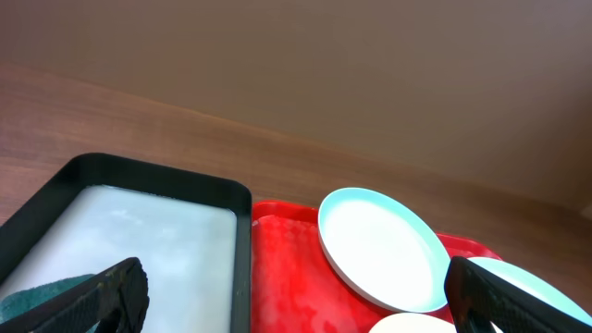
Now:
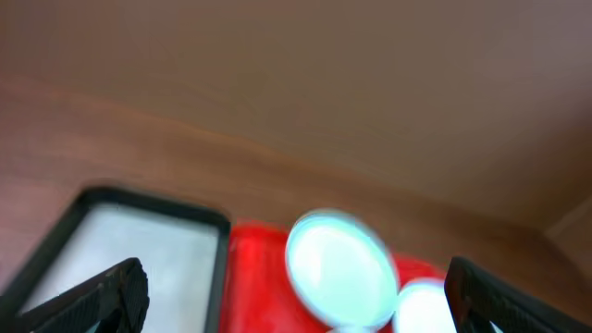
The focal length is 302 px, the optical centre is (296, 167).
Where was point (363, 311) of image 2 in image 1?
[416, 292]
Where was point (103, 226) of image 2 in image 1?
[98, 204]
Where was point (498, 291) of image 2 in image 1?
on the gripper
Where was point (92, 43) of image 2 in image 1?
[84, 20]
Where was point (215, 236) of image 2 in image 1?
[233, 215]
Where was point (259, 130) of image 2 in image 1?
[269, 113]
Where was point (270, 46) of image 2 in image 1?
[278, 14]
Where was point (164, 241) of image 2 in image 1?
[173, 221]
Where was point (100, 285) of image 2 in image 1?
on the gripper
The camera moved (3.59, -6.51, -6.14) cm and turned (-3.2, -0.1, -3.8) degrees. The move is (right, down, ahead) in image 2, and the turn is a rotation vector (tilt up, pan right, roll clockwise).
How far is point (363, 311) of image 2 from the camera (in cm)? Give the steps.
Match in image 1: (416, 292)
Lens distortion: small
Without the rotation = (416, 292) rotated by (3.2, 0.1, 3.8) degrees = (406, 280)
Parallax in x = 406 - 363 = 43 px
Pixels from centre = 406 - 296 = 110 px
Depth = (focal length * move right - pixels from centre * move ahead) / parallax = (302 * 3.59 - 110 * (-6.14)) / 43 = (1084.18 - (-675.4)) / 43 = 1759.58 / 43 = 40.9 cm
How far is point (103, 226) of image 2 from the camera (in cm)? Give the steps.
Match in image 1: (98, 204)
Lens distortion: small
Without the rotation = (98, 204) rotated by (3.2, 0.1, 3.8) degrees = (98, 174)
Parallax in y = 174 - 226 = -52 px
Pixels from centre = 174 - 167 = 7 px
Depth = (focal length * move down - pixels from centre * move ahead) / parallax = (302 * (-6.51) - 7 * (-6.14)) / (-52) = (-1966.02 - (-42.98)) / (-52) = -1923.04 / (-52) = 37.0 cm
